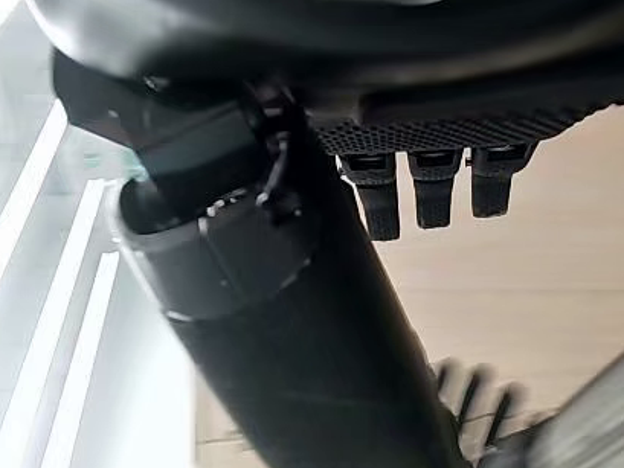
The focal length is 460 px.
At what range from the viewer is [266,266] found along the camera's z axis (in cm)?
6.2

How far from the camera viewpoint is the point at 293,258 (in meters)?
0.063

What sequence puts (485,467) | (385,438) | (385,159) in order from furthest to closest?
(485,467) → (385,159) → (385,438)

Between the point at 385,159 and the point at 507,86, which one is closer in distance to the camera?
the point at 507,86

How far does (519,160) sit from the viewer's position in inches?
4.36

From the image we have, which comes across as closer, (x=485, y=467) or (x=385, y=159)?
(x=385, y=159)

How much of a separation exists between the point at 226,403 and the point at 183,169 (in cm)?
3.6

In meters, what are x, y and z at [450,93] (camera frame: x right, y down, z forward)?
(0.018, -0.018, 0.059)

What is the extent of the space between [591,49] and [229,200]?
47 mm

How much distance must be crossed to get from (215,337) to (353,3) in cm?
4.5

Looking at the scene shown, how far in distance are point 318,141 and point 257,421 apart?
1.75 inches

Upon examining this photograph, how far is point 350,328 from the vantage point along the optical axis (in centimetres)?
6.8

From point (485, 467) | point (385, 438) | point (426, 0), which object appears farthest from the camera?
point (485, 467)

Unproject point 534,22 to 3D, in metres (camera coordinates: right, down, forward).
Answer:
(0.024, -0.023, 0.049)

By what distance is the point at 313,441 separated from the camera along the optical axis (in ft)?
0.247

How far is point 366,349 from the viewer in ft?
0.231

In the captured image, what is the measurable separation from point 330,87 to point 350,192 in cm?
2.1

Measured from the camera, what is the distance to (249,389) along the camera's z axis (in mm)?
70

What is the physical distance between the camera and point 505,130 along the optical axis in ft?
0.235

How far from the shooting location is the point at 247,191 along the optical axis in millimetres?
63

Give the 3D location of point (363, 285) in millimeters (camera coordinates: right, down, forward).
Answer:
(8, 8, 70)

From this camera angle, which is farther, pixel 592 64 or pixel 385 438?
pixel 385 438
